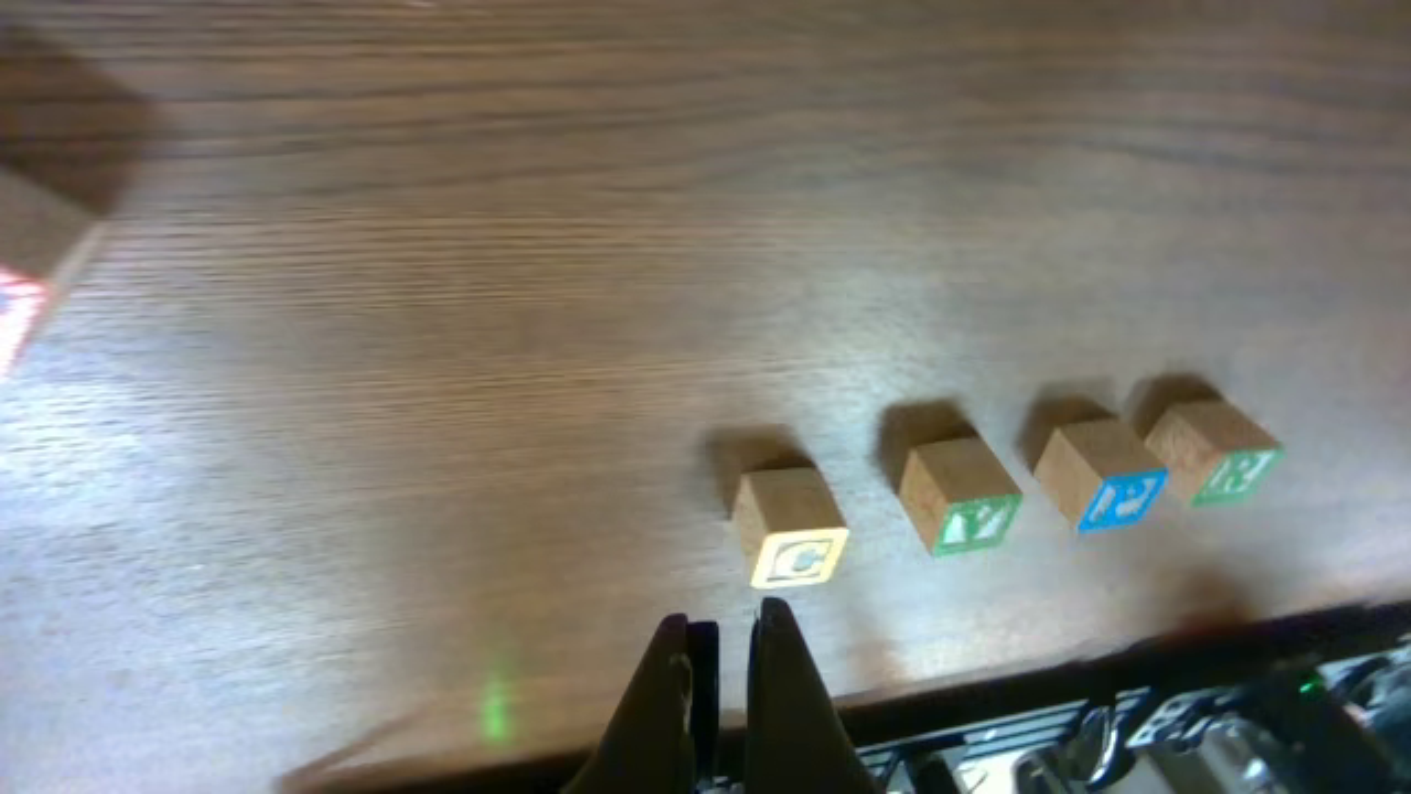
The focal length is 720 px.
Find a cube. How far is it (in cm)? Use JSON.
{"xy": [1218, 451], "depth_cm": 27.2}
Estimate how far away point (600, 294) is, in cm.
19.7
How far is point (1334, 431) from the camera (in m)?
0.33
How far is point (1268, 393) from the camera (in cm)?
30.1
